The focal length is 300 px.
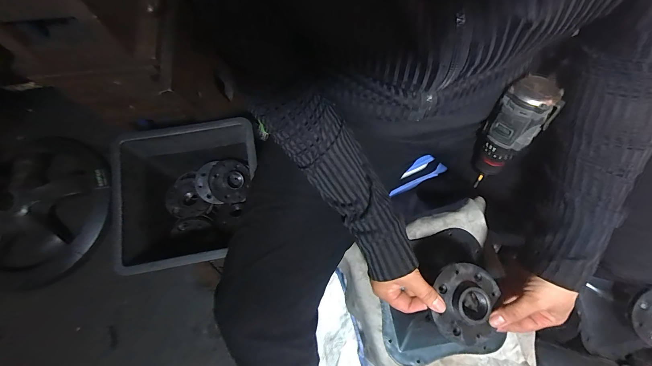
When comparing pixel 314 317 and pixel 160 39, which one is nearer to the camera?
pixel 314 317

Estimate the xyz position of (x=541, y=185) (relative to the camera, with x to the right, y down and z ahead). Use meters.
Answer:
(0.270, 0.003, 0.373)

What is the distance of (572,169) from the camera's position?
33.1 centimetres

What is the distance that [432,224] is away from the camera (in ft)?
1.642

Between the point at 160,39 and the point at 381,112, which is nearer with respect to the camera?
the point at 381,112

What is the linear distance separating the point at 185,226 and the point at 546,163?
2.136ft

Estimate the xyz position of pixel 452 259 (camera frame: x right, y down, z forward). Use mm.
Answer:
(200, 121, 473)

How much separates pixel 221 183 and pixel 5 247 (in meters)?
0.584

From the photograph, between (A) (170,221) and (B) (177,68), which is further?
(A) (170,221)

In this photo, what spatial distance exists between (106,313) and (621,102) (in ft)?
3.213

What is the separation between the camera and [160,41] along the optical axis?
522 millimetres

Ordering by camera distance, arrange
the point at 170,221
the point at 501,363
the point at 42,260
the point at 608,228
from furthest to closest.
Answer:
the point at 42,260
the point at 170,221
the point at 501,363
the point at 608,228

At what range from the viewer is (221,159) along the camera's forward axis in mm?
681

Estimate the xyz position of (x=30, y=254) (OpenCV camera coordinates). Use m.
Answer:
(-0.795, 0.193, 0.803)

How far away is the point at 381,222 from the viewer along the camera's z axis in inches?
13.83

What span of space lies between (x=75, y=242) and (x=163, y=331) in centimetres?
31.0

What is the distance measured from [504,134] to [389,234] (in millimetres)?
190

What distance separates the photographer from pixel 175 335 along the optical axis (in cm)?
71.0

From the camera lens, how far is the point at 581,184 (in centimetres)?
32.5

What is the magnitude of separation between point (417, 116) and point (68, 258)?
884mm

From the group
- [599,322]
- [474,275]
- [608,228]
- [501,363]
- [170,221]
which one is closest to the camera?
[608,228]

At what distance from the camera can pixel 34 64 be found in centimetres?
53.8

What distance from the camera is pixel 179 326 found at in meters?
0.714
